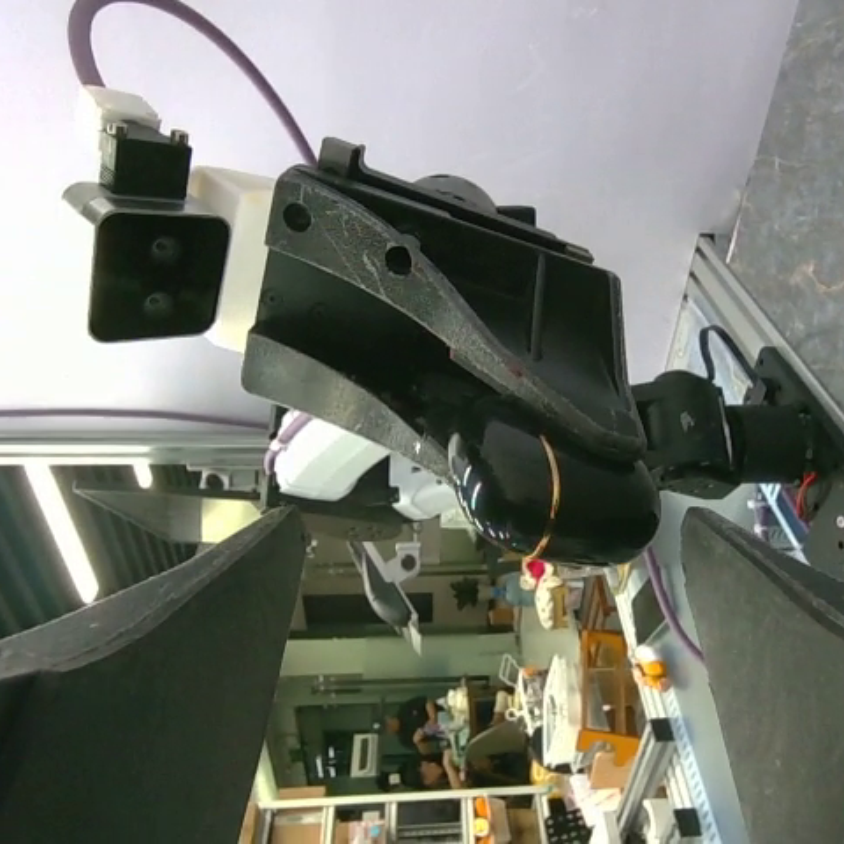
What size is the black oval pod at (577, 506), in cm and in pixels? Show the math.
Physical size: about 4.7 cm
Edge pixels: (448, 451), (652, 539)
Size in the image = sqrt((652 - 448)^2 + (539 - 451)^2) = 222 px
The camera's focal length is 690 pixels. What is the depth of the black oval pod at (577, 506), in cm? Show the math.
Distance from the camera = focal length * physical size / size in the image = 690 * 4.7 / 222 = 14.6 cm
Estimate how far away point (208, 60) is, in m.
0.621
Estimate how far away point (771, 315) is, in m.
0.613
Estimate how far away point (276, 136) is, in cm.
66.6
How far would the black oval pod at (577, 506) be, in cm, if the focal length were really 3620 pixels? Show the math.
Distance from the camera = focal length * physical size / size in the image = 3620 * 4.7 / 222 = 76.6 cm
